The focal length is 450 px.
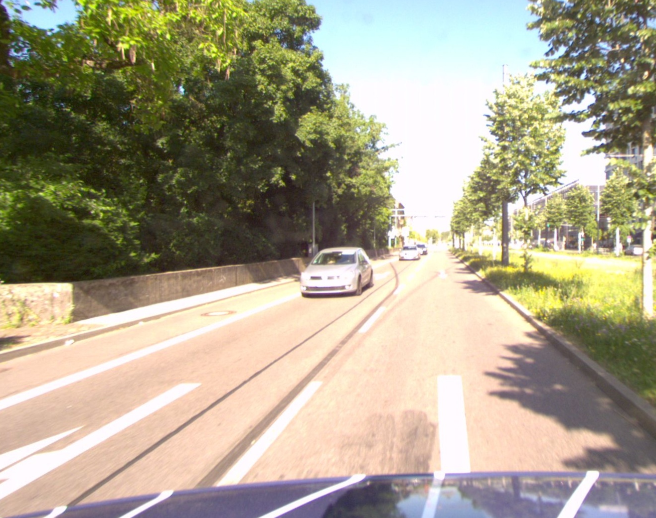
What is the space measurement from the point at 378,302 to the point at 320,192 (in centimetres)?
1197

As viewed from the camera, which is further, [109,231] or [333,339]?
[109,231]

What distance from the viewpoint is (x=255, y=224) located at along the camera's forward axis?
26250mm

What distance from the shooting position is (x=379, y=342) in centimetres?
781

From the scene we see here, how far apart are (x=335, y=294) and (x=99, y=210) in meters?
6.07

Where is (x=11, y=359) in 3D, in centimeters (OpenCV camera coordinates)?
(-455, 150, 831)

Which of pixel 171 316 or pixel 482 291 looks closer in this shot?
pixel 171 316

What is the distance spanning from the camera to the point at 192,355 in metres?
8.03

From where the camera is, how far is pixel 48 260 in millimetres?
11762

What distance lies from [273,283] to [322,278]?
276 inches

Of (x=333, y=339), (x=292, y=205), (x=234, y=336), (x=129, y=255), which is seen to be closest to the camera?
(x=333, y=339)

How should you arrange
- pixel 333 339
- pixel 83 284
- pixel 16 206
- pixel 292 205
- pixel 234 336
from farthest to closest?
1. pixel 292 205
2. pixel 83 284
3. pixel 16 206
4. pixel 234 336
5. pixel 333 339

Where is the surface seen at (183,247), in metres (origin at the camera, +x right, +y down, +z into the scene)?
(-4.64, -0.42, 17.32)

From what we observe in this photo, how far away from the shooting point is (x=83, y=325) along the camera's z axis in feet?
35.8

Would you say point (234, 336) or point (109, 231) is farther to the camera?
point (109, 231)

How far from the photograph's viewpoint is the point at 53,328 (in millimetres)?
10381

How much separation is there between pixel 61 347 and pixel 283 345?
150 inches

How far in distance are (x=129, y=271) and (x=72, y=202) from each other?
2.17m

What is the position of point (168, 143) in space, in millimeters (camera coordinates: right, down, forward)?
(-6043, -4677, 20396)

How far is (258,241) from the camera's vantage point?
22.2 metres

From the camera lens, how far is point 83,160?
68.0ft

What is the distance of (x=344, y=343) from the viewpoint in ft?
26.0

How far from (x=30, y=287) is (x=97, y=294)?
5.44 ft
